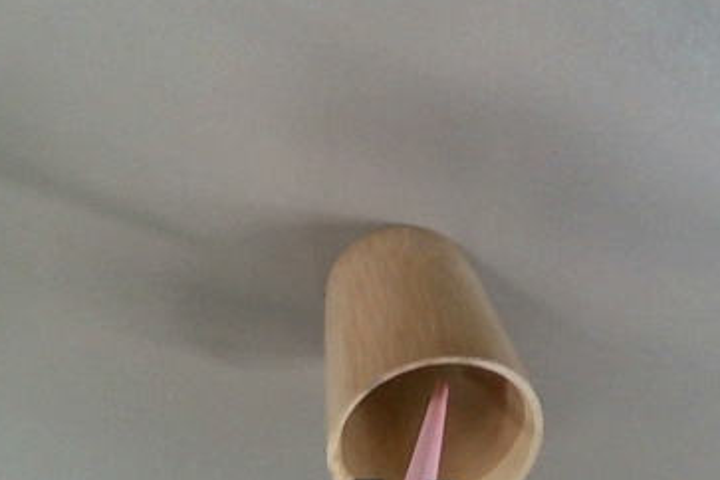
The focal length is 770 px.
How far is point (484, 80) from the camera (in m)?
0.37
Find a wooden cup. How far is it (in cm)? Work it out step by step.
Pixel: (413, 320)
Endpoints: (326, 371), (522, 371)
Apparent size = 522 - 326 = 196 px
Actual size ≈ 8.0 cm
Depth = focal length * actual size / apparent size = 770 * 8.0 / 196 = 31.4 cm
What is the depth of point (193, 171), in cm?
35.9
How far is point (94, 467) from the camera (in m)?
0.41
